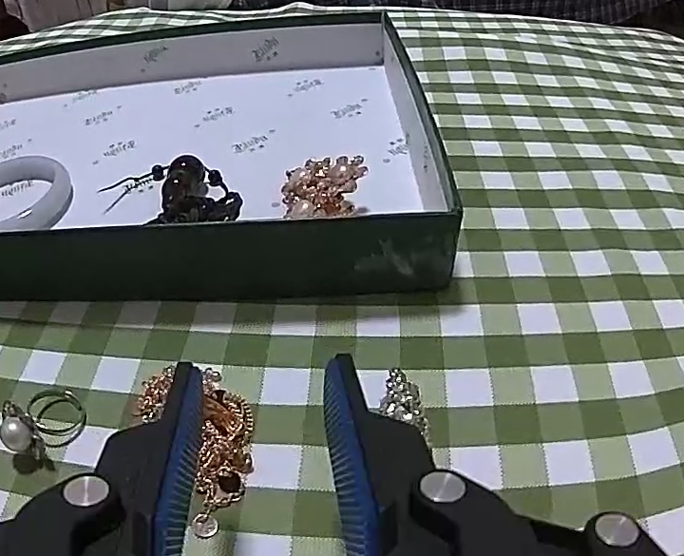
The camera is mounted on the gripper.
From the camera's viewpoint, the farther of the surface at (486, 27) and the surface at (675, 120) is the surface at (486, 27).
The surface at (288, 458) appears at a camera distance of 16.3 centimetres.
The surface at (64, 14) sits 97.8 centimetres from the camera.
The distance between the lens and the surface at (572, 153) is 28.1 centimetres.
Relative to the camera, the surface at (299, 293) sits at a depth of 20.9 centimetres.
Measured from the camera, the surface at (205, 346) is 19.4 centimetres away.
